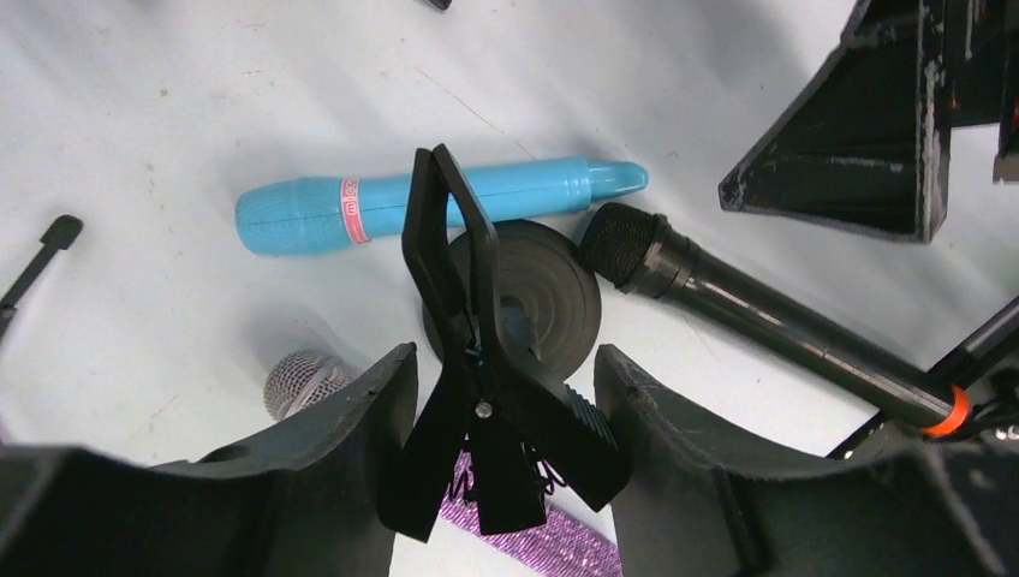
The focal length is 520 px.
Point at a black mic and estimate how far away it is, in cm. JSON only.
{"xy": [635, 251], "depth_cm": 28.0}
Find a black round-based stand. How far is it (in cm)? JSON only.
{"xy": [549, 287], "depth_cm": 30.9}
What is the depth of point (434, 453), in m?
0.112
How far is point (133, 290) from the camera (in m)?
0.330
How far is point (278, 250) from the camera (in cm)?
29.5
